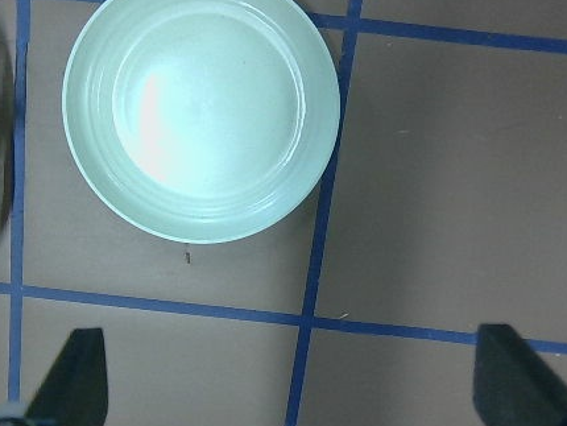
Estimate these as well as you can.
From where the picture was taken, point column 29, row 106 is about 45.1 centimeters away.
The distance from point column 372, row 42 to point column 371, row 151 is 8.0 centimeters.
Measured from the camera, point column 248, row 34 is 43.8 centimeters away.
Comparing point column 408, row 350 and point column 372, row 42, the smaller distance from the camera belongs to point column 372, row 42.
The depth of point column 125, row 176 is 45.5 centimeters.
The distance between the camera and point column 371, row 151 comes out to 47.2 centimeters.
